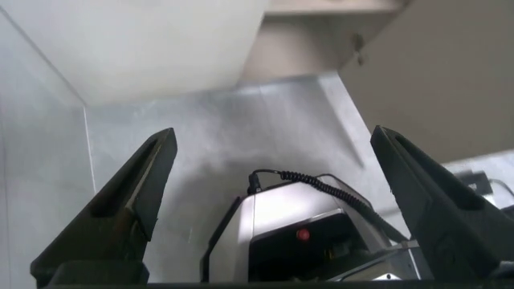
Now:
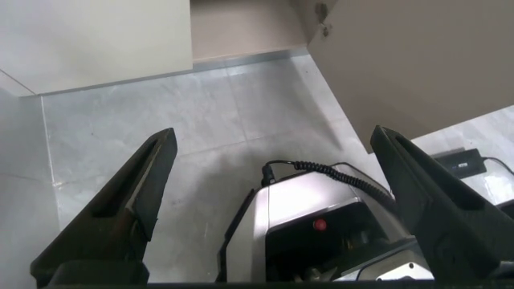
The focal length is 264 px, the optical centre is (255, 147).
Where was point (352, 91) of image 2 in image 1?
[380, 115]
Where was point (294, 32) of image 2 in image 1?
[327, 57]
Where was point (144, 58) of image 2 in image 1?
[198, 78]
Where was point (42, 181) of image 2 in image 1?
[86, 192]
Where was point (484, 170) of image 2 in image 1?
[490, 191]
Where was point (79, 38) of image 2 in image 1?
[151, 60]
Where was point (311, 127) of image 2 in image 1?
[336, 146]
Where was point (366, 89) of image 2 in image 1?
[396, 115]
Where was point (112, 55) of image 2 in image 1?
[171, 75]
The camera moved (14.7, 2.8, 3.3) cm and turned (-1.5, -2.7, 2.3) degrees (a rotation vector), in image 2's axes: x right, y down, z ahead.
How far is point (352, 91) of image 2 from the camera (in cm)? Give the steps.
Same point in image 1: (380, 115)
Lens distortion: small
Corrected for the turn = (380, 115) rotated by (1.5, 2.7, -2.3) degrees = (395, 102)
Disparity in x = 395 − 352 = 43 px
Pixels from centre = 395 − 255 = 140 px
Depth = (focal length × move right − pixels from centre × move ahead) ÷ disparity = (264 × 14.7 − 140 × 3.3) ÷ 43 = (3880.8 − 462) ÷ 43 = 3418.8 ÷ 43 = 79.5 cm
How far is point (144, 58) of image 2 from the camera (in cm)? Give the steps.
Same point in image 1: (198, 78)
Lens distortion: small
Corrected for the turn = (198, 78) rotated by (1.5, 2.7, -2.3) degrees = (208, 73)
Disparity in x = 208 − 144 = 64 px
Pixels from centre = 208 − 255 = -47 px
Depth = (focal length × move right − pixels from centre × move ahead) ÷ disparity = (264 × 14.7 − (-47) × 3.3) ÷ 64 = (3880.8 − (-155.1)) ÷ 64 = 4035.9 ÷ 64 = 63.1 cm
